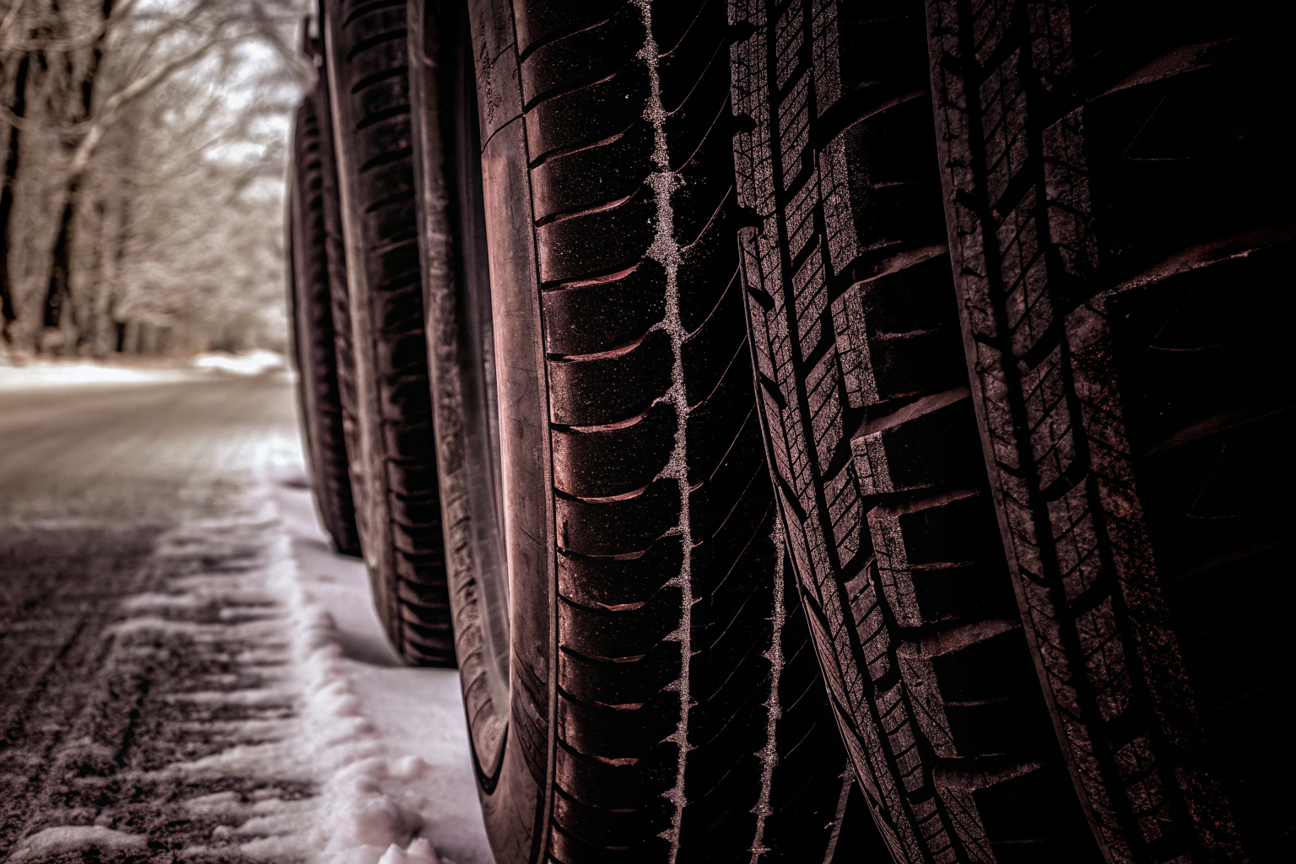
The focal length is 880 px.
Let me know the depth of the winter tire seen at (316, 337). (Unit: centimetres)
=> roughly 118 cm
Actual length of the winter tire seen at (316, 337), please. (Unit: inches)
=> roughly 24 in
